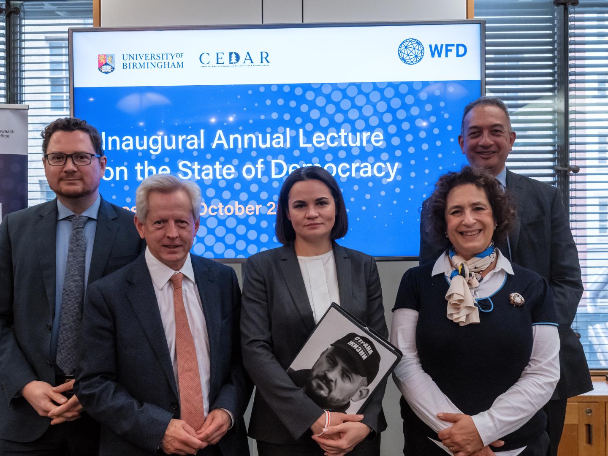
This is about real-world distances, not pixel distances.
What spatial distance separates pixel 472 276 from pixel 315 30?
1.91 metres

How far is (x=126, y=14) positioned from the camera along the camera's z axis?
335 centimetres

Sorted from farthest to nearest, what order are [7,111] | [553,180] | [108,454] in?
[553,180]
[7,111]
[108,454]

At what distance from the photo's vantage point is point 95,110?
3.08 metres

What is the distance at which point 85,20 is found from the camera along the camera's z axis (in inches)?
158

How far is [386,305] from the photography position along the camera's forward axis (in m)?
3.31

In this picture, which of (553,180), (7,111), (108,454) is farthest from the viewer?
(553,180)

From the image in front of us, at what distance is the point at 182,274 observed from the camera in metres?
1.92

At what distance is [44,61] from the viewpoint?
403cm

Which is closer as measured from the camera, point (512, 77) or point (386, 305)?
point (386, 305)

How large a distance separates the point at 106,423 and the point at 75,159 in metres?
1.03

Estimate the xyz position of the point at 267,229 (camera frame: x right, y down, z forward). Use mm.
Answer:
(-220, 11, 3135)

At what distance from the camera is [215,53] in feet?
10.2

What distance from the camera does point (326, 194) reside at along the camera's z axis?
1.97 metres

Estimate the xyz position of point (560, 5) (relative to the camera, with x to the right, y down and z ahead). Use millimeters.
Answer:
(1869, -1622, 3935)

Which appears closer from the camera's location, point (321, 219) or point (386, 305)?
point (321, 219)

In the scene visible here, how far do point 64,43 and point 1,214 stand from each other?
77.8 inches

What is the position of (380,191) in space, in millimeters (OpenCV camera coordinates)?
(446, -213, 3118)

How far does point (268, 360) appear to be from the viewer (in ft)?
6.14

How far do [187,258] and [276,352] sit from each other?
482 mm

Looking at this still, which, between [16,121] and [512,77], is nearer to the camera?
[16,121]

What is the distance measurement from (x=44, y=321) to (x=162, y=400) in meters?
0.60

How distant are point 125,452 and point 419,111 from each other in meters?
2.35
